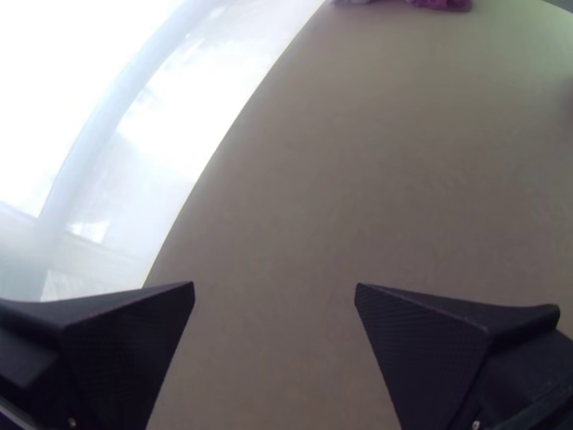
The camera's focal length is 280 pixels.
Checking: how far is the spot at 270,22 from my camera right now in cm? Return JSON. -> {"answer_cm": 57.8}
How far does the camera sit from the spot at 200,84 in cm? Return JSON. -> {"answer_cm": 52.0}
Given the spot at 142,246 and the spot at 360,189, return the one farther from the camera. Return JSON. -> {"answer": "spot at 142,246"}
